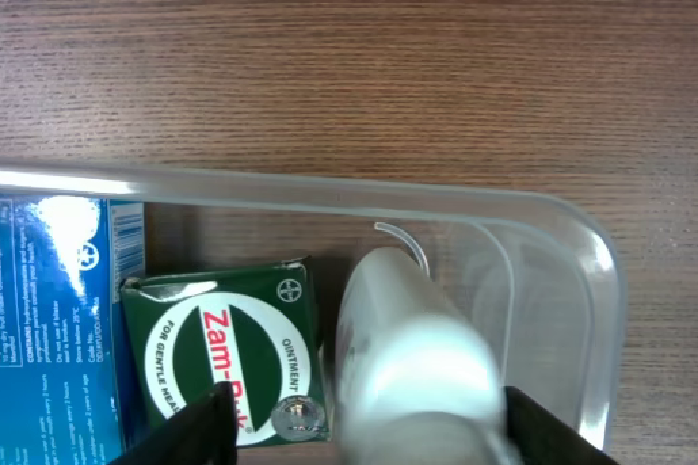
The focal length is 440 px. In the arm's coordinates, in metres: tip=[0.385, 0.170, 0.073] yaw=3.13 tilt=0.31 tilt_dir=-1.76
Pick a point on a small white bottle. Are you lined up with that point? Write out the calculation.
Small white bottle: pixel (419, 378)
Spot straight below the gripper: (373, 403)
Offset right in the picture ≈ 0.008 m
Offset up in the picture ≈ 0.013 m
Picture right, in the arm's axes = (cos(yaw), sin(yaw)) = (cos(3.13), sin(3.13)) = (-1.000, 0.012)
Picture up, in the arm's axes = (-sin(yaw), cos(yaw)) = (-0.012, -1.000)
Move = offset right · picture right + offset up · picture up = 0.008 · (-1.000, 0.012) + 0.013 · (-0.012, -1.000) = (-0.008, -0.013) m
Target = tip + move = (0.385, 0.170) + (-0.008, -0.013) = (0.377, 0.157) m
Length of the move = √((-0.008)² + (-0.013)²) = 0.015 m
Lined up (within 0.02 m)? 0.015 < 0.02, so yes
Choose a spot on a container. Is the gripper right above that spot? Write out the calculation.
Container: pixel (523, 266)
Spot straight below the gripper: (373, 403)
Offset right in the picture ≈ 0.067 m
Offset up in the picture ≈ 0.015 m
Picture right, in the arm's axes = (cos(yaw), sin(yaw)) = (cos(3.13), sin(3.13)) = (-1.000, 0.012)
Picture up, in the arm's axes = (-sin(yaw), cos(yaw)) = (-0.012, -1.000)
Move = offset right · picture right + offset up · picture up = 0.067 · (-1.000, 0.012) + 0.015 · (-0.012, -1.000) = (-0.067, -0.014) m
Target = tip + move = (0.385, 0.170) + (-0.067, -0.014) = (0.318, 0.156) m
Length of the move = √((-0.067)² + (-0.014)²) = 0.068 m
Lined up (within 0.02 m)? 0.068 ≥ 0.02, so no
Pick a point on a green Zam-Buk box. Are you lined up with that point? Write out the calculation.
Green Zam-Buk box: pixel (220, 324)
Spot straight below the gripper: (373, 403)
Offset right in the picture ≈ -0.047 m
Offset up in the picture ≈ 0.001 m
Picture right, in the arm's axes = (cos(yaw), sin(yaw)) = (cos(3.13), sin(3.13)) = (-1.000, 0.012)
Picture up, in the arm's axes = (-sin(yaw), cos(yaw)) = (-0.012, -1.000)
Move = offset right · picture right + offset up · picture up = -0.047 · (-1.000, 0.012) + 0.001 · (-0.012, -1.000) = (0.047, -0.002) m
Target = tip + move = (0.385, 0.170) + (0.047, -0.002) = (0.432, 0.168) m
Length of the move = √(0.047² + (-0.002)²) = 0.047 m
Lined up (within 0.02 m)? 0.047 ≥ 0.02, so no
